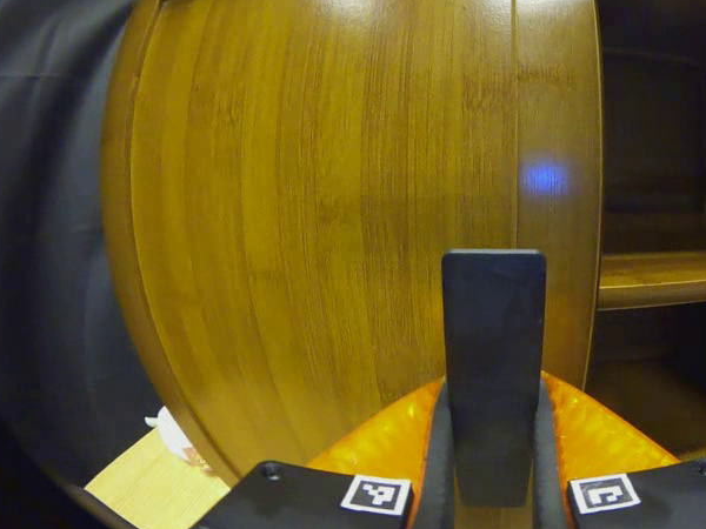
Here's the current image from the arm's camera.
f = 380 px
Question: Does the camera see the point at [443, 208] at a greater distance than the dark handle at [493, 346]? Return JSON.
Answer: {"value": true}

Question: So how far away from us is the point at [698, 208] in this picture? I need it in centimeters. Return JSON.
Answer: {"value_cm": 32.9}

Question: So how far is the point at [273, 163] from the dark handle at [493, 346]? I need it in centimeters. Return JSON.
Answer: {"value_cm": 11.7}

